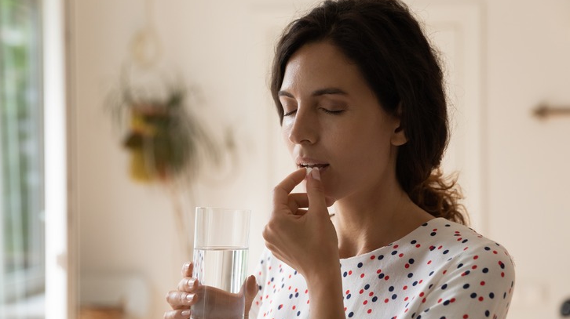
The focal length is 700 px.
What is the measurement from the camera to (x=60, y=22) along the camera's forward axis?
3197 millimetres

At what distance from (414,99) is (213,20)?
3063 mm

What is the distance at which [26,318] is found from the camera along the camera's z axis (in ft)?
10.0

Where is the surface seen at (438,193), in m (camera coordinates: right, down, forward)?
(0.31, 0.07, 1.39)

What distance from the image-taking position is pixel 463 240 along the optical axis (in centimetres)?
114

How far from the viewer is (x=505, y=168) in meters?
3.88

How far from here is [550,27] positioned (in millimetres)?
3865

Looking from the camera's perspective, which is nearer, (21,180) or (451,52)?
(21,180)

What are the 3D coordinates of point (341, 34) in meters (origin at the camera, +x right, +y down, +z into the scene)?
(0.10, -0.21, 1.20)

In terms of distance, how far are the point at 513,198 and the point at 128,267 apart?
89.5 inches

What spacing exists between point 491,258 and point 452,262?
62 mm

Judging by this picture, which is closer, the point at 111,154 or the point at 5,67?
the point at 5,67

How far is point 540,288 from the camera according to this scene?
380 cm

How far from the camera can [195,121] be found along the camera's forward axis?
4.12 m

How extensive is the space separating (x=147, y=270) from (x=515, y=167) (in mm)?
2208

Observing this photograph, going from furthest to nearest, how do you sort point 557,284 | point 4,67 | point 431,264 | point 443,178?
point 557,284 > point 4,67 > point 443,178 > point 431,264

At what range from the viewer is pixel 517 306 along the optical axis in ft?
12.5

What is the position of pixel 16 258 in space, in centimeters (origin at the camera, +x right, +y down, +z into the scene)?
(-113, 42, 295)

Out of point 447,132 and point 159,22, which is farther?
point 159,22

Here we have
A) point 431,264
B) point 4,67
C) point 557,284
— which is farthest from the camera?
point 557,284

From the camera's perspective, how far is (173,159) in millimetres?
4022

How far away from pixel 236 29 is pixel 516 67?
5.26ft

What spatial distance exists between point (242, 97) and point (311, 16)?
2857 mm
